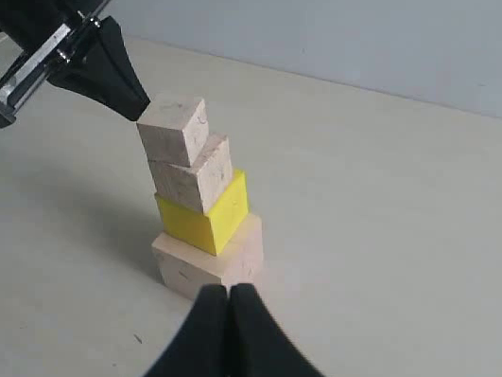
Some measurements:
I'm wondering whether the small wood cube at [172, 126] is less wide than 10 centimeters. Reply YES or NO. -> YES.
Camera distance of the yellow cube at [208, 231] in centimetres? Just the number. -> 41.1
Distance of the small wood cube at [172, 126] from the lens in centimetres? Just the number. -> 33.8
